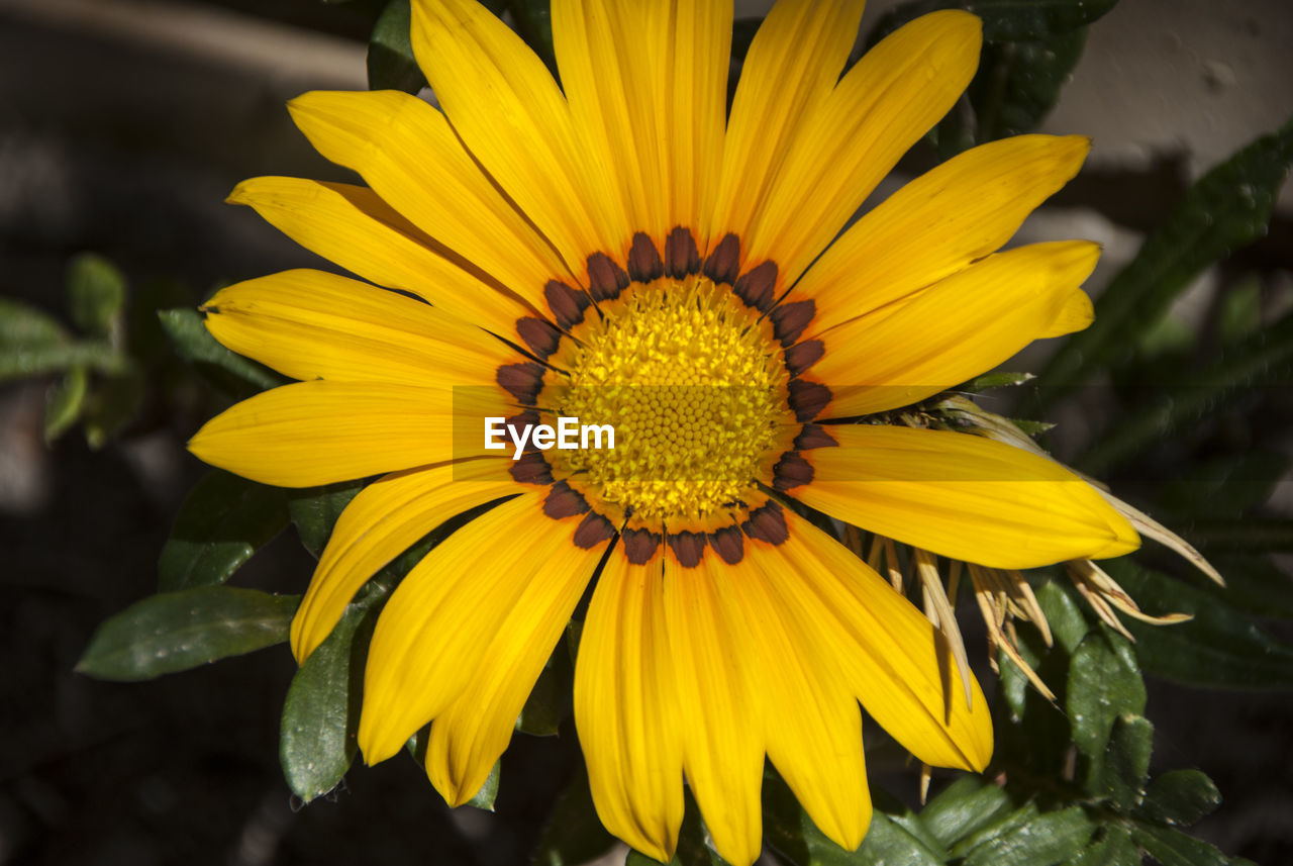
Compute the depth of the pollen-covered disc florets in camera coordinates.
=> approximately 11.9 cm
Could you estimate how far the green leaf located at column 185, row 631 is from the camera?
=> approximately 10.9 cm
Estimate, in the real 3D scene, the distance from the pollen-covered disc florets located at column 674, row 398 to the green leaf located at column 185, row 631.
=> approximately 4.7 cm
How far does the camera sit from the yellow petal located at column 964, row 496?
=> approximately 10.1 cm
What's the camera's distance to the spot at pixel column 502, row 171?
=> approximately 10.7 cm
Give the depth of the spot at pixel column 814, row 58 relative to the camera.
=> approximately 10.3 cm
